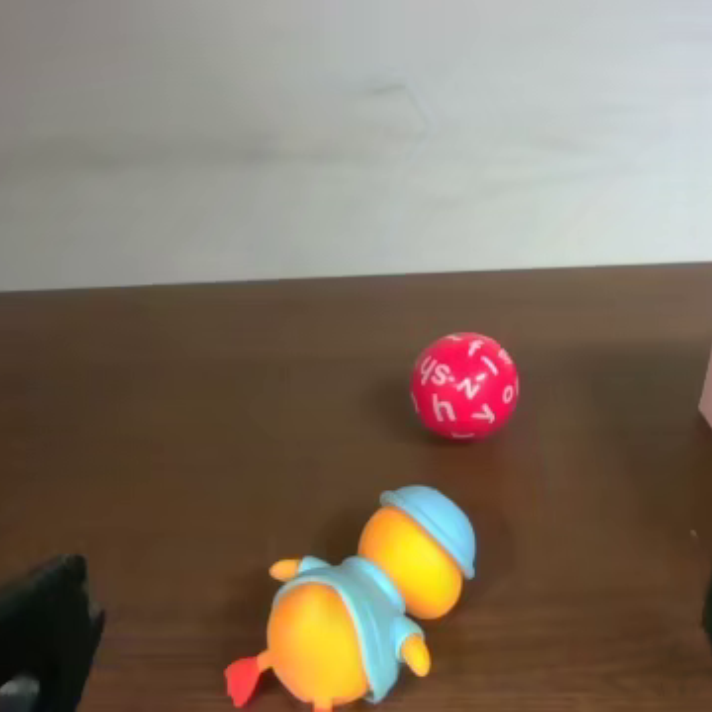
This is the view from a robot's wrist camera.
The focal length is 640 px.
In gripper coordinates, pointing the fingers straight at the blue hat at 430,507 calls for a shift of 0.4 inches to the right and 4.5 inches down.
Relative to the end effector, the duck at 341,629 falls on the left.
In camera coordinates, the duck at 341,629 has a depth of 9.4 inches.
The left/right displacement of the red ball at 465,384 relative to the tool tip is 1.3 inches to the right.
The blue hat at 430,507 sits 7.7 inches from the gripper's fingertips.
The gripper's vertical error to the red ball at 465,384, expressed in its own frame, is 4.1 inches down.
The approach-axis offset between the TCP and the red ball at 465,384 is 10.0 inches.
